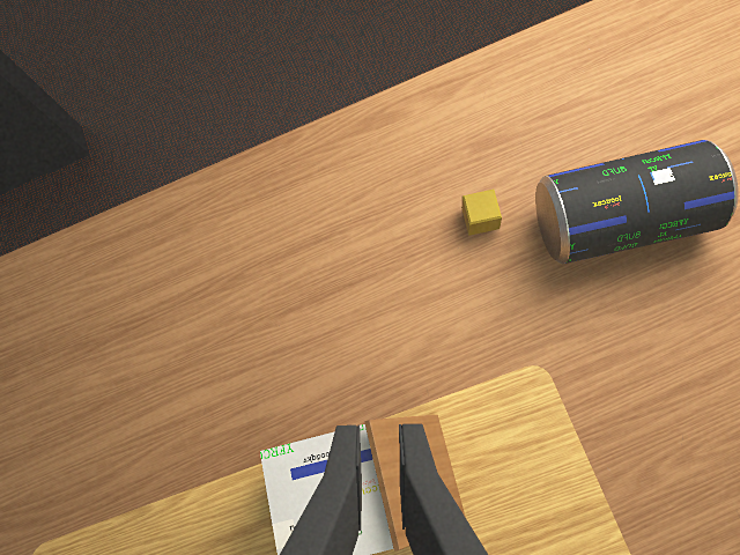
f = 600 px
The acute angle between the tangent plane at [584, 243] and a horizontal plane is 60 degrees.
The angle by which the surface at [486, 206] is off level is 0 degrees.
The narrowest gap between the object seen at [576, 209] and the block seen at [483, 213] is 1.1 inches.
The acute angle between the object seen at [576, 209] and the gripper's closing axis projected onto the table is 10 degrees.
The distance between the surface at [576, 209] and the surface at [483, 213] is 2.9 inches.
